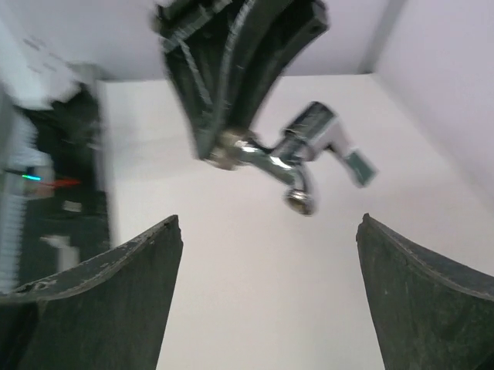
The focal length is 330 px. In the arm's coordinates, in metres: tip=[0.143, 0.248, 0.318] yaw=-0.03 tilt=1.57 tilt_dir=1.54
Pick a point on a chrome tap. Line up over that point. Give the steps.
Chrome tap: at (315, 135)
Where the gripper would land: (252, 364)
Error right in the picture ≈ 0.027 m
Error up in the picture ≈ 0.069 m
Picture right, in the arm's axes = (cos(yaw), sin(yaw)) = (cos(-0.03), sin(-0.03)) = (1.000, -0.030)
Picture up, in the arm's axes = (-sin(yaw), cos(yaw)) = (0.030, 1.000)
Move = error right · picture right + error up · picture up = 0.027 · (1.000, -0.030) + 0.069 · (0.030, 1.000) = (0.029, 0.068) m
Target = tip + move = (0.143, 0.248) + (0.029, 0.068) = (0.172, 0.316) m
Distance to move = √(0.029² + 0.068²) = 0.074 m
Lined up already (within 0.02 m)? 0.074 ≥ 0.02, so no
